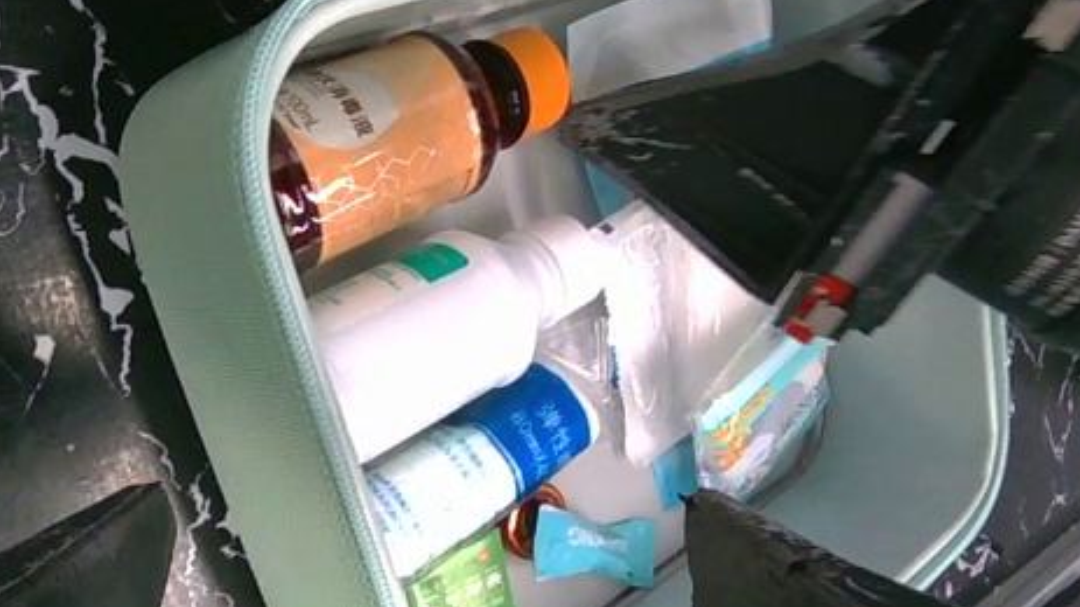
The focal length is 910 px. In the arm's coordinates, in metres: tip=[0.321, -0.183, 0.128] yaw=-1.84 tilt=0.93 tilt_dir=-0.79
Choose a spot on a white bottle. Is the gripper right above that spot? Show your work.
White bottle: pixel (425, 332)
Where the gripper would land: (312, 468)
Gap right in the image ≈ 0.044 m
Gap up in the image ≈ 0.026 m
Image right, in the arm's axes = (cos(yaw), sin(yaw)) = (cos(-1.84), sin(-1.84)) = (-0.266, -0.964)
Image up, in the arm's axes = (-sin(yaw), cos(yaw)) = (0.964, -0.266)
Move = gap right · image right + gap up · image up = 0.044 · (-0.266, -0.964) + 0.026 · (0.964, -0.266) = (0.013, -0.049) m
Target = tip + move = (0.321, -0.183) + (0.013, -0.049) = (0.334, -0.232) m
Length of the move = √(0.013² + (-0.049)²) = 0.051 m
Lined up (within 0.02 m)? 0.051 ≥ 0.02, so no
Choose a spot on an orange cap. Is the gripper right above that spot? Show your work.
Orange cap: pixel (530, 47)
Where the gripper would land: (312, 468)
Gap right in the image ≈ 0.079 m
Gap up in the image ≈ 0.101 m
Image right, in the arm's axes = (cos(yaw), sin(yaw)) = (cos(-1.84), sin(-1.84)) = (-0.266, -0.964)
Image up, in the arm's axes = (-sin(yaw), cos(yaw)) = (0.964, -0.266)
Move = gap right · image right + gap up · image up = 0.079 · (-0.266, -0.964) + 0.101 · (0.964, -0.266) = (0.076, -0.103) m
Target = tip + move = (0.321, -0.183) + (0.076, -0.103) = (0.397, -0.286) m
Length of the move = √(0.076² + (-0.103)²) = 0.128 m
Lined up (within 0.02 m)? 0.128 ≥ 0.02, so no
